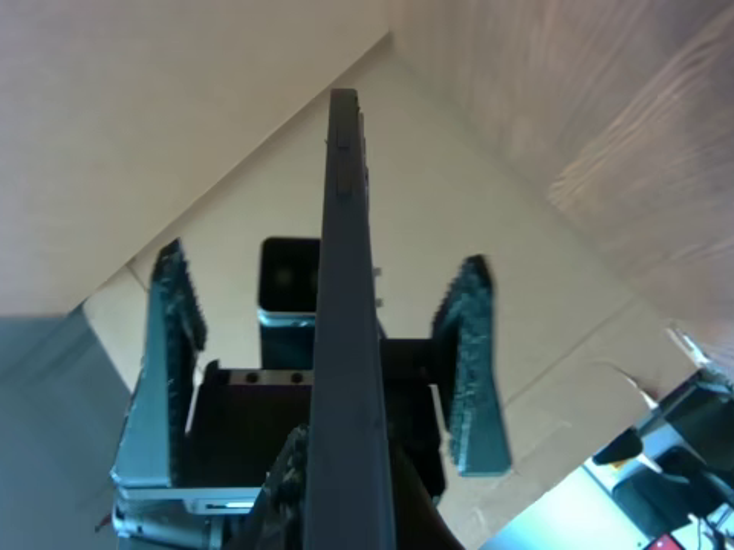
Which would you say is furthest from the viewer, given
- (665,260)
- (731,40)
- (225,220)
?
(225,220)

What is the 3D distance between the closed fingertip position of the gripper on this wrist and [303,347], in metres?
0.164

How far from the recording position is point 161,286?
0.478 feet

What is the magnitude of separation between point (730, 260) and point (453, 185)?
1.661 ft

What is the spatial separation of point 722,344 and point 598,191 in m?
0.292

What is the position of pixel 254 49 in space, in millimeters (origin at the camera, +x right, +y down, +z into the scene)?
(-148, -297, 648)

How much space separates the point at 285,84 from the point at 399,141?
0.266 m

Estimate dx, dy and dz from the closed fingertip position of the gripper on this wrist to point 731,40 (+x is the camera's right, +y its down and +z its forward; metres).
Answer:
(0.240, -0.188, 0.229)

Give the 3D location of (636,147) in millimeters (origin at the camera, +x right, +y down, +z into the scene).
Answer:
(269, -127, 496)

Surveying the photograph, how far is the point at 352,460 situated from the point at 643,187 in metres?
0.583

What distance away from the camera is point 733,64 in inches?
13.25

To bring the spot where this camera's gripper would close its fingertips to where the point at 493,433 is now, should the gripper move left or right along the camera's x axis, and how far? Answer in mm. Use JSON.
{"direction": "right", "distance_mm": 45}

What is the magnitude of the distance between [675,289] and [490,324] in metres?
0.639

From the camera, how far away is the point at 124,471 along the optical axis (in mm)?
162

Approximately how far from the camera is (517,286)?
94.9 cm

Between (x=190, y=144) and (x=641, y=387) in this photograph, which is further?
(x=641, y=387)

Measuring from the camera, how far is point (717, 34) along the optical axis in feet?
1.076

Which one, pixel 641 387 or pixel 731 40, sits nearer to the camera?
pixel 731 40

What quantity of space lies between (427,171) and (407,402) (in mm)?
780

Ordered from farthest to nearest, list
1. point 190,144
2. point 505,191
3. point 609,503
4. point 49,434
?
point 609,503
point 49,434
point 505,191
point 190,144

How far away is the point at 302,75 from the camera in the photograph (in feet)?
2.552

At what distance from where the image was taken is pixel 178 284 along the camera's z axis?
0.502 ft

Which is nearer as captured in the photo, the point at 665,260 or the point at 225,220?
the point at 665,260

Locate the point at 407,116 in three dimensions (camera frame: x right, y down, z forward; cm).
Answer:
(7.7, -30.3, 95.0)

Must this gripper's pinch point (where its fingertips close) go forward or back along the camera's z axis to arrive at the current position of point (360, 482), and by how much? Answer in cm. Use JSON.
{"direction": "back", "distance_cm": 3.5}

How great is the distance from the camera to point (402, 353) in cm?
22.8

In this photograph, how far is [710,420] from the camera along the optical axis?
323.7 cm
